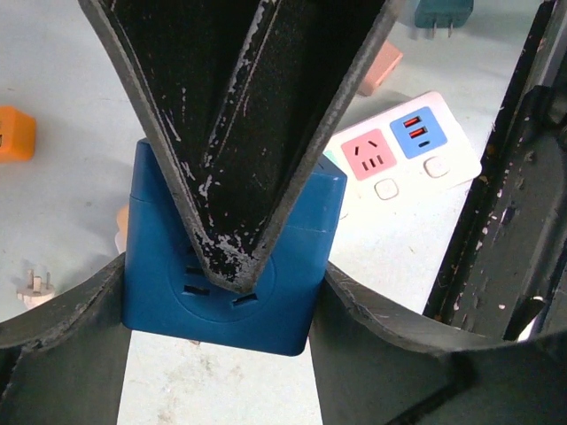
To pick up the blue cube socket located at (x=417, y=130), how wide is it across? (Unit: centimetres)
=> Roughly 3.4 centimetres
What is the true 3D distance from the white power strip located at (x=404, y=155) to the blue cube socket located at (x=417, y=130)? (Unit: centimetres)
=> Roughly 2.3 centimetres
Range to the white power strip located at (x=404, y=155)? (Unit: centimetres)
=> Roughly 30.3 centimetres
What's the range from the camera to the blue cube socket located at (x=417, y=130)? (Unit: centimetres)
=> Roughly 30.3 centimetres
